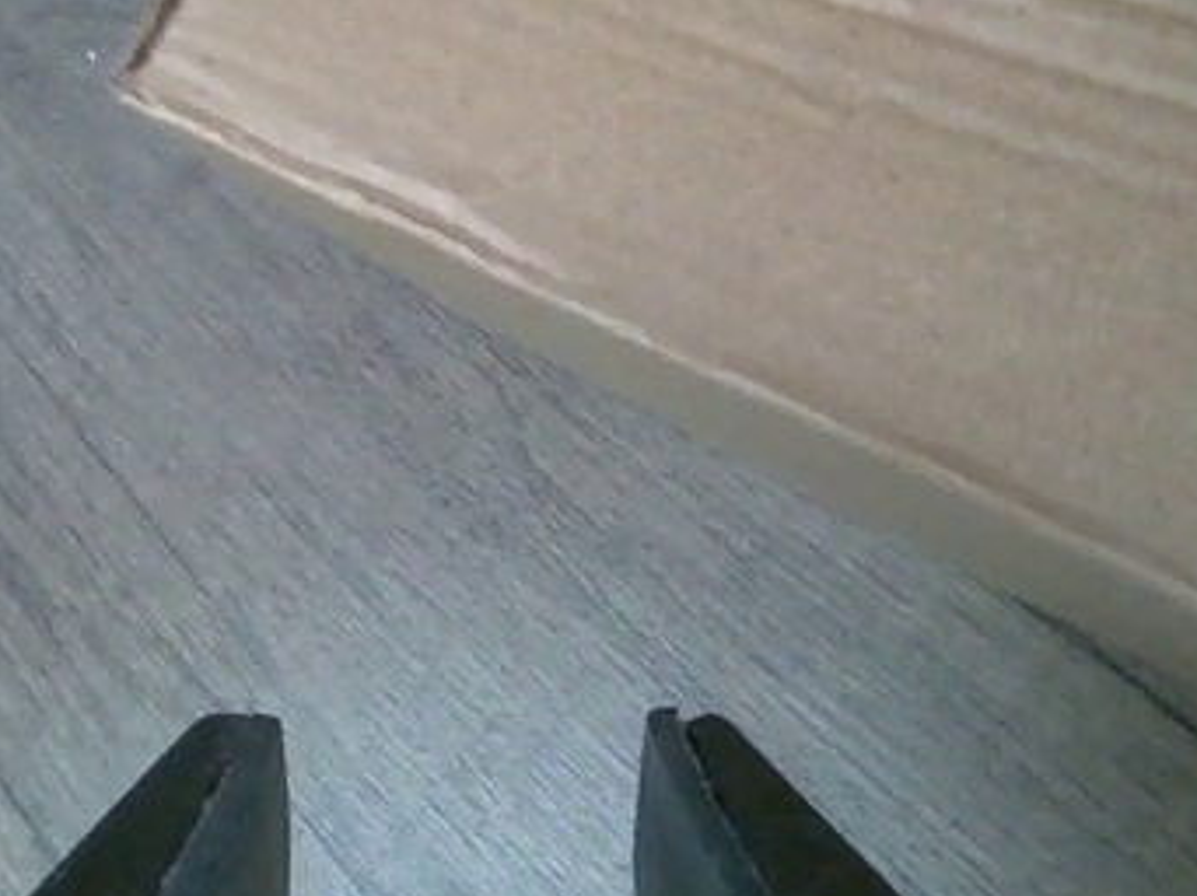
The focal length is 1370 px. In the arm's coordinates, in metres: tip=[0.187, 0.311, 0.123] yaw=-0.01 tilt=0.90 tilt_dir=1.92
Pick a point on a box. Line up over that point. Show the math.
Box: pixel (1125, 267)
Spot straight below the gripper: (785, 820)
Offset right in the picture ≈ 0.049 m
Offset up in the picture ≈ 0.039 m
Picture right, in the arm's axes = (cos(yaw), sin(yaw)) = (cos(-0.01), sin(-0.01)) = (1.000, -0.010)
Picture up, in the arm's axes = (-sin(yaw), cos(yaw)) = (0.010, 1.000)
Move = offset right * picture right + offset up * picture up = 0.049 * (1.000, -0.010) + 0.039 * (0.010, 1.000) = (0.049, 0.039) m
Target = tip + move = (0.187, 0.311) + (0.049, 0.039) = (0.236, 0.350) m
Distance to move = sqrt(0.049^2 + 0.039^2) = 0.063 m
Already lined up (within 0.02 m)? 0.063 >= 0.02, so no
